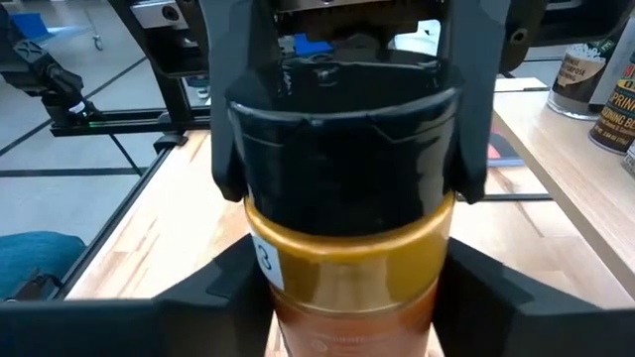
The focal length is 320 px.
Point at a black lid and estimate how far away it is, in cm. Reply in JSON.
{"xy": [342, 114], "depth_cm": 4.8}
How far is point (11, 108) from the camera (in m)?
2.87
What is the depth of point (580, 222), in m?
0.21
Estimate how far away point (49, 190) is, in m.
1.79
